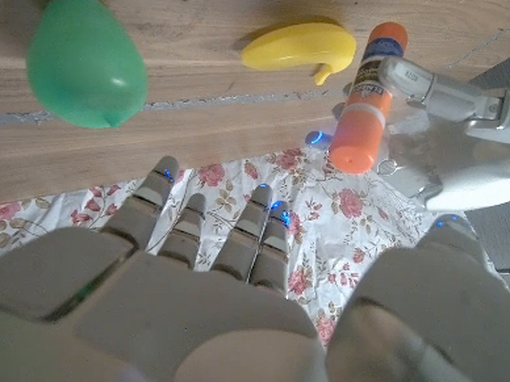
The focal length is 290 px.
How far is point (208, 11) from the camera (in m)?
0.243
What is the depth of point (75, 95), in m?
0.179
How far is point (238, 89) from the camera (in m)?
0.385
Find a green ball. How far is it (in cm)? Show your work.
Pixel: (86, 67)
Edges: (35, 96), (126, 35)
Span in the image = √((126 − 35)² + (96 − 35)²) = 110 px
Real span ≈ 6.5 cm
Distance from the camera = focal length × real span / span in the image = 290 × 6.5 / 110 = 17.1 cm
